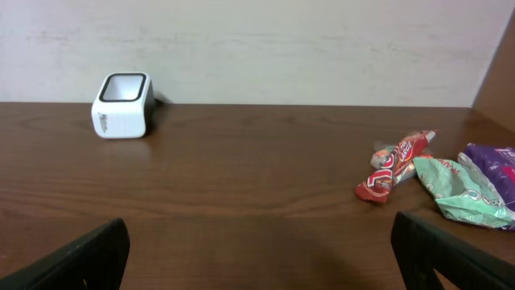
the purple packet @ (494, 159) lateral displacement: right 13 in
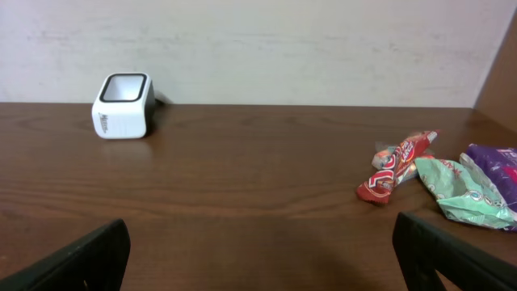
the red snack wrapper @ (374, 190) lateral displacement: right 6 in
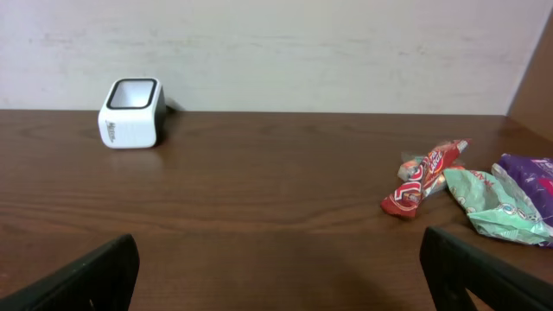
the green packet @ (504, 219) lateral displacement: right 10 in
